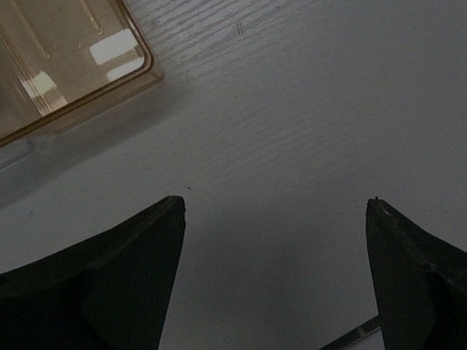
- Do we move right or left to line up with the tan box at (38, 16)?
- Left.
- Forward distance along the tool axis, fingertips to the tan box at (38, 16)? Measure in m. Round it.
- 0.12 metres.
